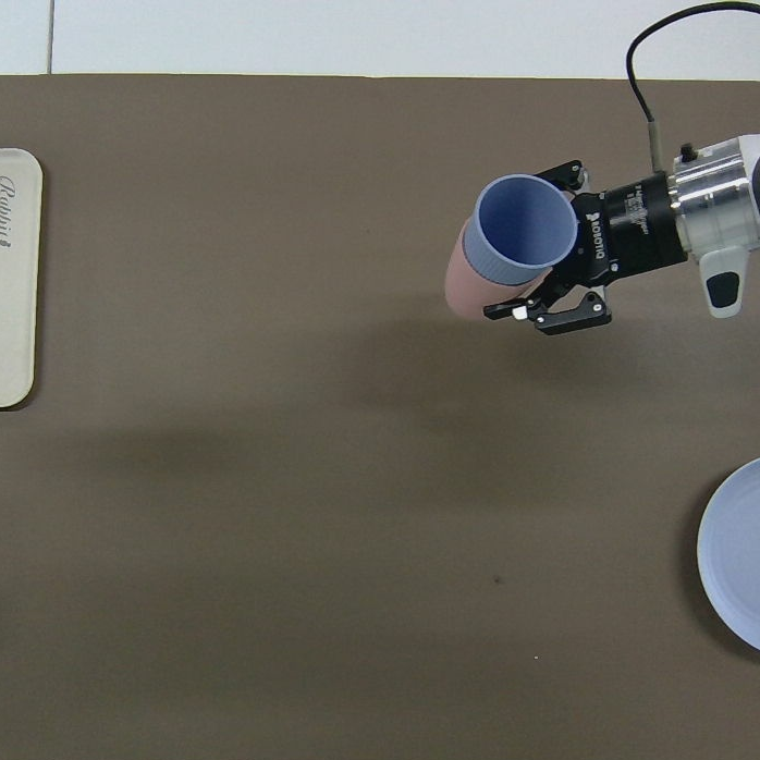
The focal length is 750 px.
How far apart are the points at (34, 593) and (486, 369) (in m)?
0.56
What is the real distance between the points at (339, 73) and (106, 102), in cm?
28.2
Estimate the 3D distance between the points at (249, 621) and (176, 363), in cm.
30.5
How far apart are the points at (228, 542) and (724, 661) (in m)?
0.56
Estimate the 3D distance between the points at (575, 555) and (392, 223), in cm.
43.5
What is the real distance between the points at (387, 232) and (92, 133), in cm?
37.1
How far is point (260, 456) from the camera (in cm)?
85.1
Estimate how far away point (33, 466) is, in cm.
84.4
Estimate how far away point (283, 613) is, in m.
0.83
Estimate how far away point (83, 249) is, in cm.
88.0
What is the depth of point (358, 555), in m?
0.84
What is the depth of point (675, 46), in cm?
90.9
